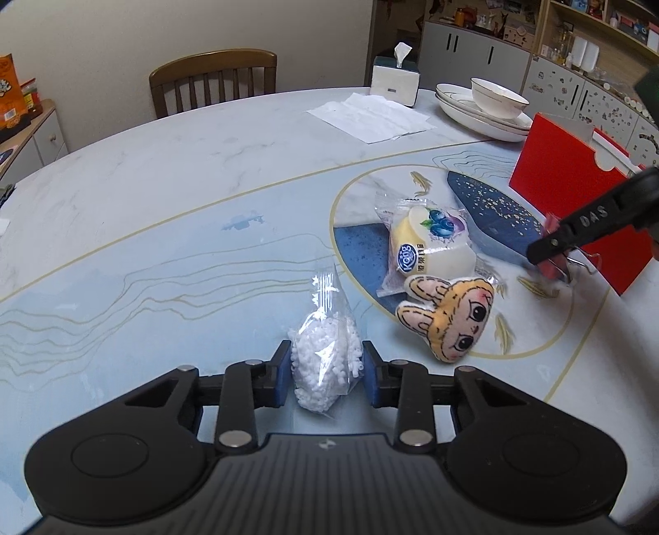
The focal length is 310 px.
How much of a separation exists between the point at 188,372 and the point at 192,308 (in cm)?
11.1

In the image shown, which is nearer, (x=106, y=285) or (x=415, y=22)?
(x=106, y=285)

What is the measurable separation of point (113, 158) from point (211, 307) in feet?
1.066

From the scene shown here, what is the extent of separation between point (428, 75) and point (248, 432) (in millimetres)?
2854

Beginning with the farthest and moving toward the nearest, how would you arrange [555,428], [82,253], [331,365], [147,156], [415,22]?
1. [415,22]
2. [147,156]
3. [82,253]
4. [331,365]
5. [555,428]

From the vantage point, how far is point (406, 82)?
46.9cm

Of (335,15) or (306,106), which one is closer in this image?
(306,106)

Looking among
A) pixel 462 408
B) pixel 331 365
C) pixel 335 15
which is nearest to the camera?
pixel 462 408

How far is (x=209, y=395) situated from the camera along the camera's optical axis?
0.298 ft

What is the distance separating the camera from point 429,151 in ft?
1.232

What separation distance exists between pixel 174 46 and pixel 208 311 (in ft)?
3.531

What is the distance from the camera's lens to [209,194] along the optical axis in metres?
0.280

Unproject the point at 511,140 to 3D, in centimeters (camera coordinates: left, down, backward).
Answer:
(-31.8, -22.9, -42.4)

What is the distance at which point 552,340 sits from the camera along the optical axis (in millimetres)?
190

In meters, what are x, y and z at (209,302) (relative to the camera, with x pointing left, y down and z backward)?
(0.079, 0.019, -0.198)

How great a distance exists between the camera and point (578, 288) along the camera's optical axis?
9.03 inches

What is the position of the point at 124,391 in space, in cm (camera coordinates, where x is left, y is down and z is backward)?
(12.3, 7.2, -14.8)

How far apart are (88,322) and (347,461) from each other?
21.7 cm

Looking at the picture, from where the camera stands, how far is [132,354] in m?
0.166

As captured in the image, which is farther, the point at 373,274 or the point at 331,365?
the point at 373,274

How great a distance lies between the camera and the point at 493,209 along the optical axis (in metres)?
0.298

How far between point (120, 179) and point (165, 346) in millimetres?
254

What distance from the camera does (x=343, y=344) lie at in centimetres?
13.5
